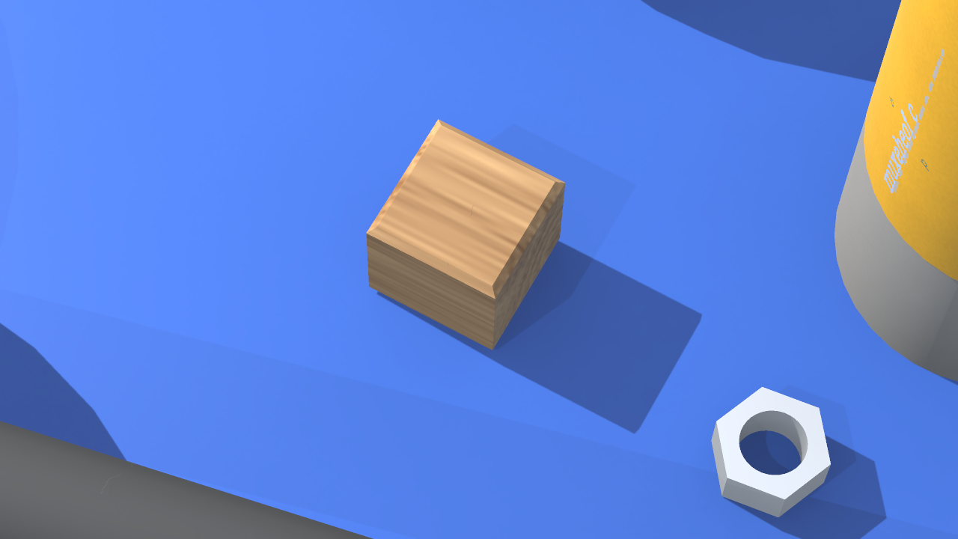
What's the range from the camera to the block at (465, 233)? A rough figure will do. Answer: ~50 cm.
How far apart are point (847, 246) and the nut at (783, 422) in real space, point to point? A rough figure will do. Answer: ~4 cm.
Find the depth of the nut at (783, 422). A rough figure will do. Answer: ~51 cm.
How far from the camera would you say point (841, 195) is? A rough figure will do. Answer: ~52 cm.
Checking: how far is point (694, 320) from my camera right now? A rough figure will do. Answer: ~52 cm.
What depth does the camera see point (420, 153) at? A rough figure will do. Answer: ~51 cm.
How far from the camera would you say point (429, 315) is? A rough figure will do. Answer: ~52 cm.
